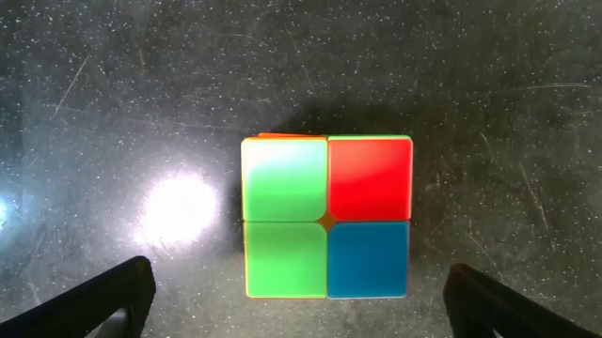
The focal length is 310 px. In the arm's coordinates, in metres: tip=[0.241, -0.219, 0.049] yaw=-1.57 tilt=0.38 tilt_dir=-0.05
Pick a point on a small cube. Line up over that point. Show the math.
Small cube: at (326, 215)
Going straight down, the gripper lands at: (300, 266)
Error right in the picture ≈ 0.008 m
Error up in the picture ≈ 0.017 m
Picture right, in the arm's axes = (cos(yaw), sin(yaw)) = (cos(-1.57), sin(-1.57)) = (0.001, -1.000)
Picture up, in the arm's axes = (-sin(yaw), cos(yaw)) = (1.000, 0.001)
Move = error right × picture right + error up × picture up = 0.008 × (0.001, -1.000) + 0.017 × (1.000, 0.001) = (0.017, -0.008) m
Target = tip + move = (0.241, -0.219) + (0.017, -0.008) = (0.258, -0.227) m
Length of the move = √(0.017² + (-0.008)²) = 0.019 m
Already lined up (within 0.02 m)? 0.019 < 0.02, so yes
